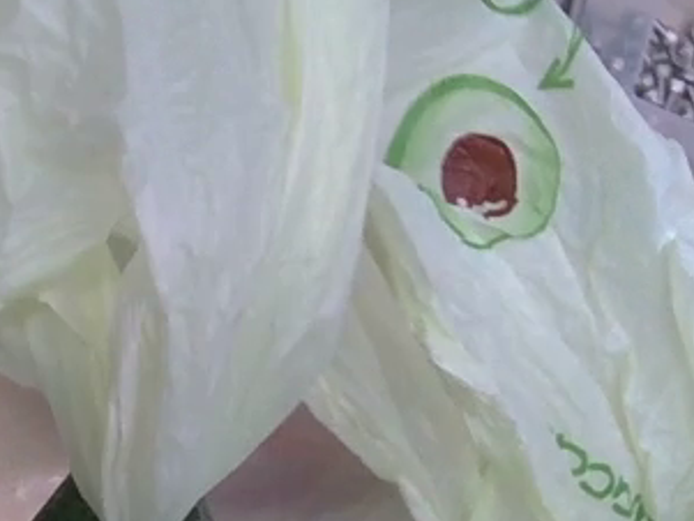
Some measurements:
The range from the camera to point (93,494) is 4.2 inches.
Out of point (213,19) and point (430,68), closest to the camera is point (213,19).
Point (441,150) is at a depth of 9.1 inches.
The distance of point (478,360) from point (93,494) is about 4.9 inches.
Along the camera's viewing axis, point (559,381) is 9.2 inches out.
